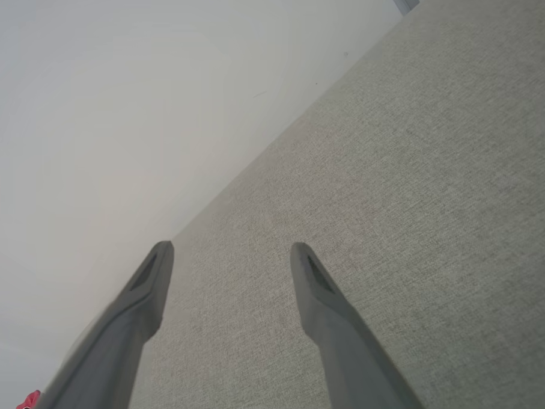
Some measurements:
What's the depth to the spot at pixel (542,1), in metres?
0.22 metres
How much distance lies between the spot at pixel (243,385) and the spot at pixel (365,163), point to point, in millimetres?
181 millimetres
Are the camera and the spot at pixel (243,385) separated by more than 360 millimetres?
No
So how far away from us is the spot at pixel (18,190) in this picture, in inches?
21 inches
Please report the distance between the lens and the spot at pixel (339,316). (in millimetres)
80 millimetres
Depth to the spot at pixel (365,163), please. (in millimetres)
239 millimetres
